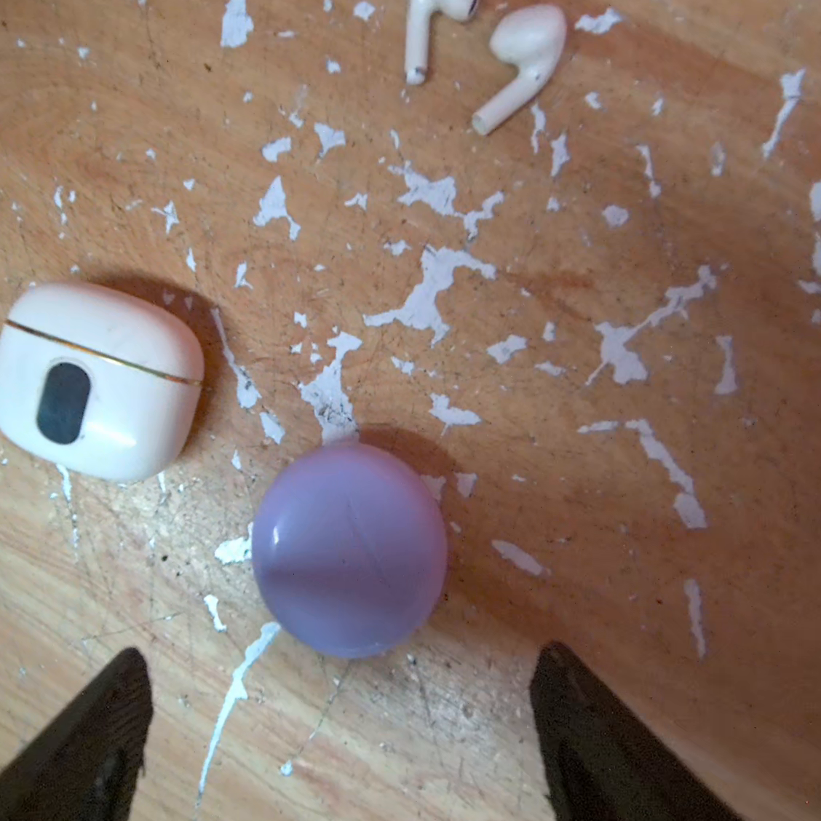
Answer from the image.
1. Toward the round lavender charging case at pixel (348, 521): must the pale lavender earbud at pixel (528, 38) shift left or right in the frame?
Left.
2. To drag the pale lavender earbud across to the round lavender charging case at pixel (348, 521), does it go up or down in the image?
Down.
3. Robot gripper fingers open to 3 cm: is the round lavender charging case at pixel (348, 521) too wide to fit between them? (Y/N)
Y.
